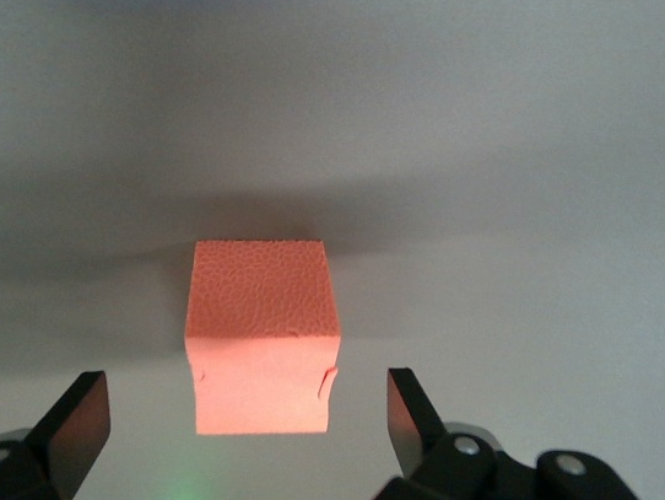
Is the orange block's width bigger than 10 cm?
No.
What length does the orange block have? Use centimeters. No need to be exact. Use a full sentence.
The estimate for the length of the orange block is 8 cm.
